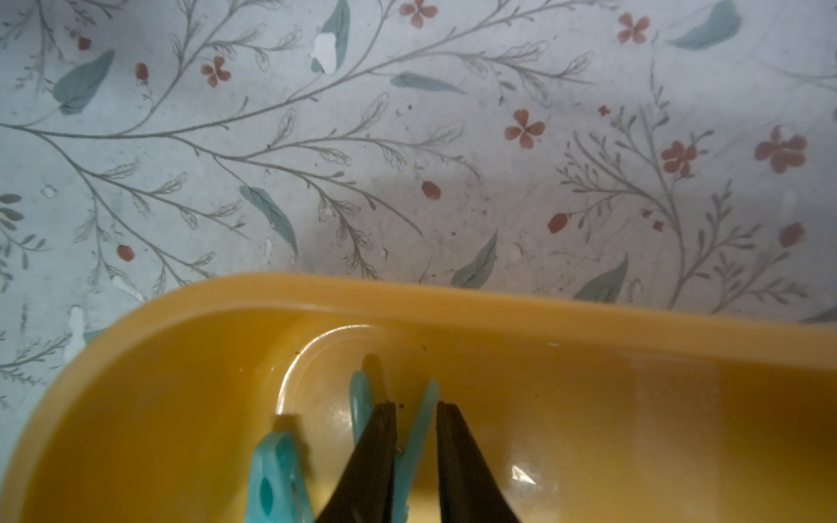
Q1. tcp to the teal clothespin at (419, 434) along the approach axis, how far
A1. 5 millimetres

